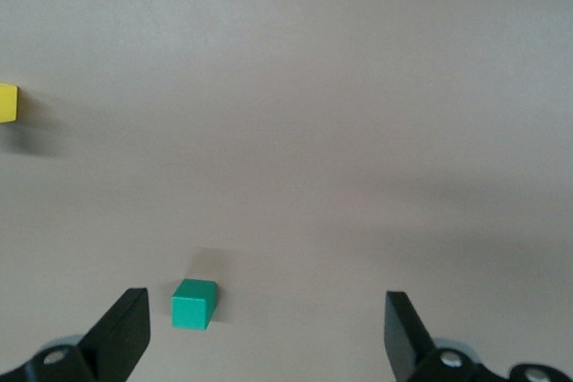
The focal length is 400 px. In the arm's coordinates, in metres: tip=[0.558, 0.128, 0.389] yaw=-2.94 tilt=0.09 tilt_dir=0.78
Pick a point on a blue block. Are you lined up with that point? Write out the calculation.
Blue block: at (193, 300)
Where the gripper would land: (308, 150)
Gap right in the picture ≈ -0.160 m
Gap up in the picture ≈ -0.203 m
Picture right, in the arm's axes = (cos(yaw), sin(yaw)) = (cos(-2.94), sin(-2.94)) = (-0.980, -0.200)
Picture up, in the arm's axes = (-sin(yaw), cos(yaw)) = (0.200, -0.980)
Move = gap right × picture right + gap up × picture up = -0.160 × (-0.980, -0.200) + (-0.203) × (0.200, -0.980) = (0.116, 0.231) m
Goal = tip + move = (0.558, 0.128) + (0.116, 0.231) = (0.674, 0.359) m
Distance to move = √(0.116² + 0.231²) = 0.258 m
Lined up (within 0.02 m)? 0.258 ≥ 0.02, so no
